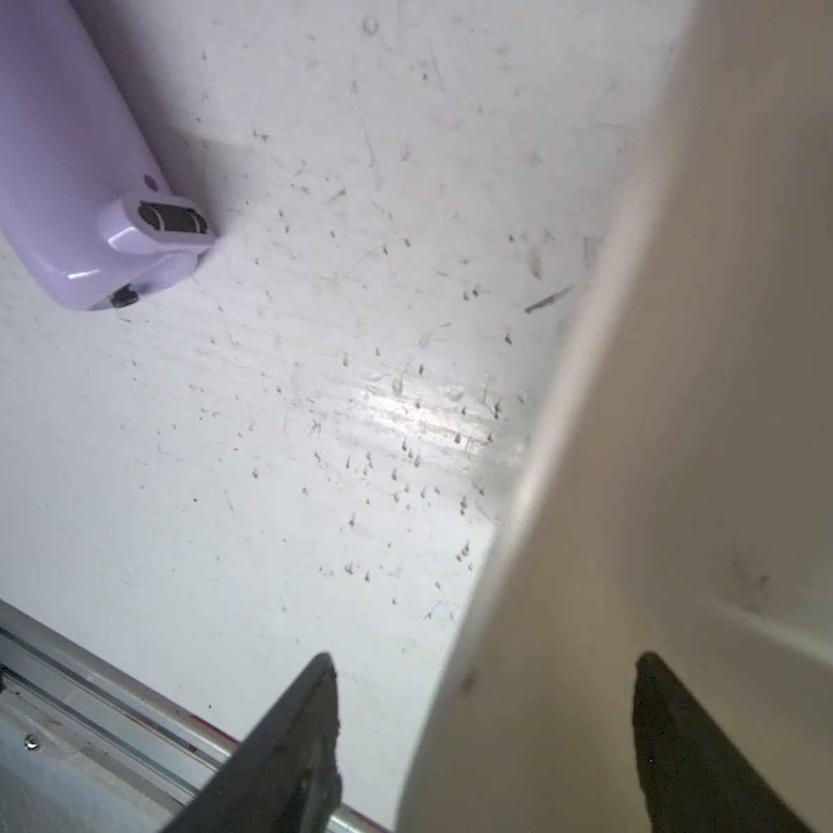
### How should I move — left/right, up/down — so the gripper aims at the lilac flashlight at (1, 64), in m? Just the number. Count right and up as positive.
(-0.102, 0.105)

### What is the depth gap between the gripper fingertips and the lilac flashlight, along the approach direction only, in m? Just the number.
0.053

